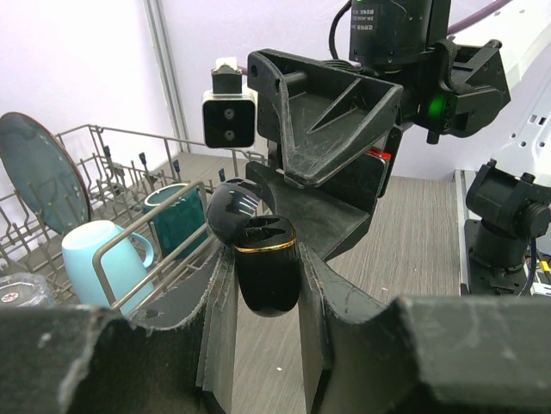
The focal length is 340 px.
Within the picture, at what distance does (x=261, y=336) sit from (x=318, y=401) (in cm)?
35.2

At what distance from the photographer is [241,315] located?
448 millimetres

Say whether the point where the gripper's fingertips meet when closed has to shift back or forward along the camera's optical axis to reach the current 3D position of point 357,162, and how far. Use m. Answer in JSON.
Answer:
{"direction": "forward", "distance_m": 0.056}

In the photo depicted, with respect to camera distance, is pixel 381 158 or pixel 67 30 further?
pixel 67 30

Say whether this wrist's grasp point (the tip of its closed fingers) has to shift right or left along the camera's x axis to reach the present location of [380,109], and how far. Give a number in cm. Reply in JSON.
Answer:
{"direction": "right", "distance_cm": 5.2}

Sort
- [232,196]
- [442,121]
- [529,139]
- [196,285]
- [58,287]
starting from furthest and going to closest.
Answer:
[58,287] → [529,139] → [442,121] → [232,196] → [196,285]

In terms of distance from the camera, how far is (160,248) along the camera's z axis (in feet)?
1.526

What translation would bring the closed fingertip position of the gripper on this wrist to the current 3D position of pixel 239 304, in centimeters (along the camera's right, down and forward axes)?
(-4.7, 11.3, 31.4)

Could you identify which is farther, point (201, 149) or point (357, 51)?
point (201, 149)

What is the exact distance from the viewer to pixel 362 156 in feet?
0.662

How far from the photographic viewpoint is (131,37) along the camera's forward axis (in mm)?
786

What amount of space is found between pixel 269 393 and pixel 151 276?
7.06 inches

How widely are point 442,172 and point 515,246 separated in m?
0.354

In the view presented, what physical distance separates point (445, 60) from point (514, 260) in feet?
1.099

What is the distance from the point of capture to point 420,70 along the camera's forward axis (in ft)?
0.841

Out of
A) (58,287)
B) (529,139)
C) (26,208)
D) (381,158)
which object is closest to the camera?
(381,158)

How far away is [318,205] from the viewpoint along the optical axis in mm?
210

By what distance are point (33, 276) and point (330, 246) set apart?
0.325 meters

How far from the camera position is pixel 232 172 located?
2.681 ft

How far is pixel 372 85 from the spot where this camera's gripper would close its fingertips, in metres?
0.101

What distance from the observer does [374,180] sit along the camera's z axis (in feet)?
0.666

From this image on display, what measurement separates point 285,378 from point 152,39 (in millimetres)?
837

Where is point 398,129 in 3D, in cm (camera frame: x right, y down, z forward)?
(7.2, -4.6, 19.8)

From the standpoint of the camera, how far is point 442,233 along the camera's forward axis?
0.564 m

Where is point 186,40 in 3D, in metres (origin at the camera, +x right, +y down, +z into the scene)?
(-0.225, -0.419, 0.838)

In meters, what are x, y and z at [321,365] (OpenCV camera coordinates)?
(0.010, 0.034, 0.073)
